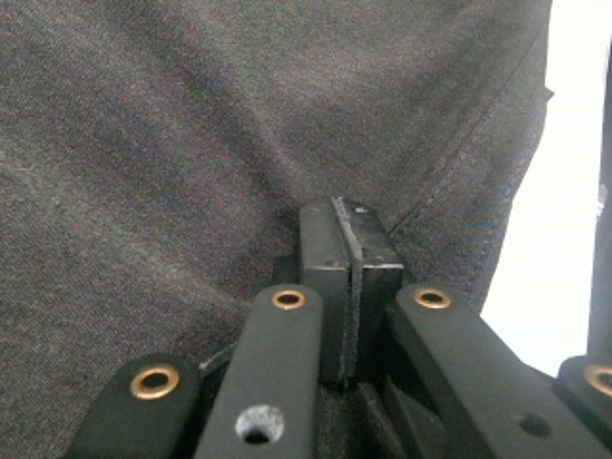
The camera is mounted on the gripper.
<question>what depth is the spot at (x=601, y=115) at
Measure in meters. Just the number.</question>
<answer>0.215</answer>
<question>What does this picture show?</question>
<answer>A black gripper with brass-colored rings at its joints has its jaws closed against a large piece of dark fabric, with a bright white area to the right.</answer>
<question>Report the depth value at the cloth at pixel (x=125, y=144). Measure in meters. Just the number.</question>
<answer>0.109</answer>
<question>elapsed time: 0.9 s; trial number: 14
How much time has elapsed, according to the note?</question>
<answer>0.9 s</answer>
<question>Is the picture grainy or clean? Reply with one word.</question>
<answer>Grainy</answer>
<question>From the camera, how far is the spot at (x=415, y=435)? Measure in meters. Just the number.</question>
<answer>0.067</answer>
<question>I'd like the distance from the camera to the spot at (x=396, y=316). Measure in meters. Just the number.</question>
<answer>0.075</answer>
